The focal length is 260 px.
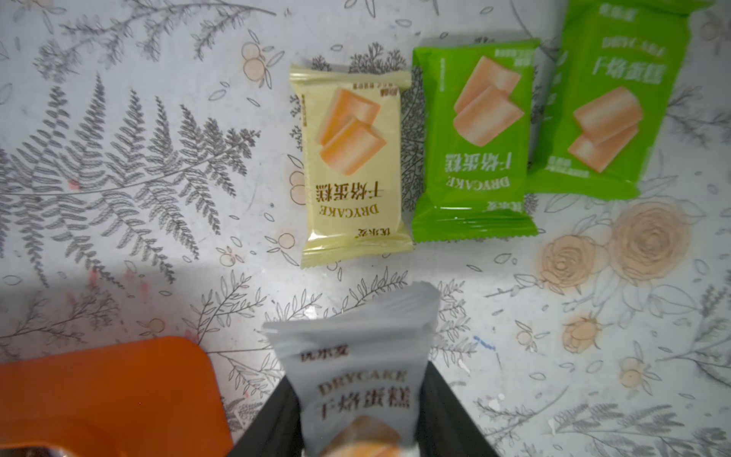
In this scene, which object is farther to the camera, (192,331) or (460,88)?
(192,331)

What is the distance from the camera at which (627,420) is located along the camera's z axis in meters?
0.145

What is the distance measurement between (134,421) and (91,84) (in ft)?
0.483

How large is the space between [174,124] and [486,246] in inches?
6.65

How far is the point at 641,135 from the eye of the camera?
0.111m

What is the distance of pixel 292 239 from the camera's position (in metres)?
0.135

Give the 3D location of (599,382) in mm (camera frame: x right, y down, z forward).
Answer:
(132, 80, 142)

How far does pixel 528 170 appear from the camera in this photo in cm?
12.1

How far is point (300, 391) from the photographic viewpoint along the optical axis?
74mm

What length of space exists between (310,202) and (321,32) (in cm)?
7.5

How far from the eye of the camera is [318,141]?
0.114 metres

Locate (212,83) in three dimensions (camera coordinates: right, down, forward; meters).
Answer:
(-0.073, -0.066, 0.126)

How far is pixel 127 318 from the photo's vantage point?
0.144 metres

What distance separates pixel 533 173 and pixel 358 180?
81 millimetres

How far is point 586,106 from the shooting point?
110 mm

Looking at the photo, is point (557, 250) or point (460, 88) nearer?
point (460, 88)

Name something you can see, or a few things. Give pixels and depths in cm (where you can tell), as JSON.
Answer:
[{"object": "pale yellow packet", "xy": [351, 166], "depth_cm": 11.5}, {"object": "white cookie packet", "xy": [356, 328]}]
